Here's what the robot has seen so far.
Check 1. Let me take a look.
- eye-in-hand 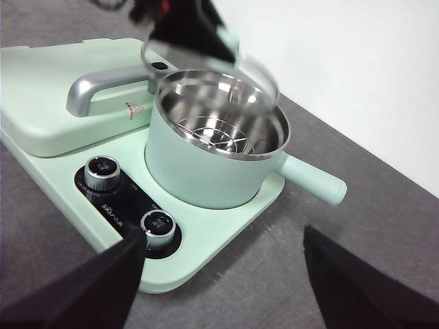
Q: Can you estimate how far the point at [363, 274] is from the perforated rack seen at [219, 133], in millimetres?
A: approx. 326 mm
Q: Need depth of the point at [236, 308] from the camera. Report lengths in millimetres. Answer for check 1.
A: approx. 333 mm
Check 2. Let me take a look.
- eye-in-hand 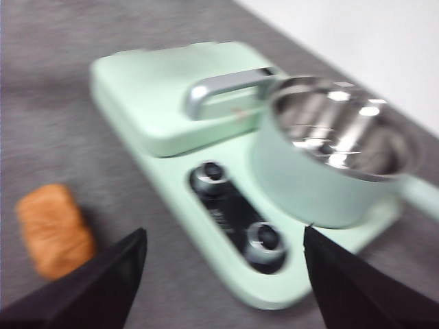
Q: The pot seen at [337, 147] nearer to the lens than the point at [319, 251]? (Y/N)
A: N
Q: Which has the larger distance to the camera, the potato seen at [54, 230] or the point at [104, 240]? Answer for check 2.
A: the point at [104, 240]
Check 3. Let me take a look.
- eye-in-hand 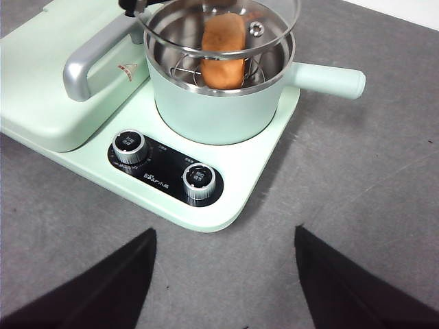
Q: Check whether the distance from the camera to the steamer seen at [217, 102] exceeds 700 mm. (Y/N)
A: N
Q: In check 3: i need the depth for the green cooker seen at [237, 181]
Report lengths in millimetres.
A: approx. 332 mm
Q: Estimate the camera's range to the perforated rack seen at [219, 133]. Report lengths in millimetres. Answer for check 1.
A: approx. 400 mm
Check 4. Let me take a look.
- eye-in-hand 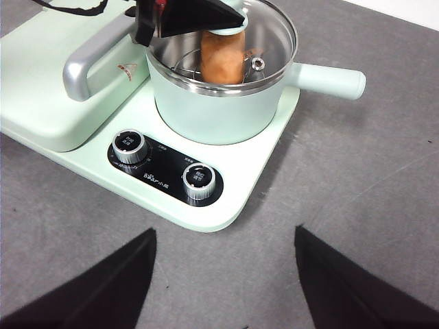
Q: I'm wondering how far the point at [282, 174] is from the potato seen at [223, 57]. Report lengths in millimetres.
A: approx. 171 mm
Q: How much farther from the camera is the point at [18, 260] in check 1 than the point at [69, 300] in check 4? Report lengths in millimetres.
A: 224 mm
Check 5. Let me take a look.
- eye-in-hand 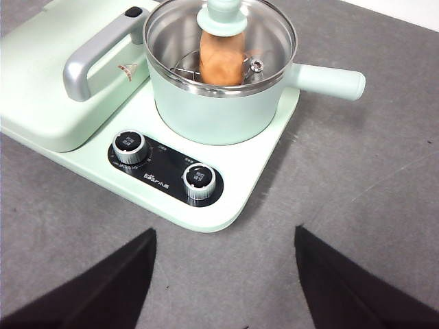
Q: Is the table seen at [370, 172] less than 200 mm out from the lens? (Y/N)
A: N
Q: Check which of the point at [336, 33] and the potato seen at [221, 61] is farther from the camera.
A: the point at [336, 33]
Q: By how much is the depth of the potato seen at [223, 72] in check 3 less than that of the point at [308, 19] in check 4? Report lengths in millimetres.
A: 268 mm
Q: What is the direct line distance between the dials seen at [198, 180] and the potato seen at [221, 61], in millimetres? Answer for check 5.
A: approx. 125 mm
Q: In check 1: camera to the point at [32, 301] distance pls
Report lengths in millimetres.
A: approx. 73 mm
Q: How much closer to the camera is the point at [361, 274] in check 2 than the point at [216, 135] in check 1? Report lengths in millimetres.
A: 316 mm
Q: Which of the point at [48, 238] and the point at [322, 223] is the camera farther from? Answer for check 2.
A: the point at [322, 223]
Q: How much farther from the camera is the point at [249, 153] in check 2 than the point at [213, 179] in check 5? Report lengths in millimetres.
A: 57 mm
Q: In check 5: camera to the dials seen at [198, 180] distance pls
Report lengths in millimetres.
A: approx. 312 mm
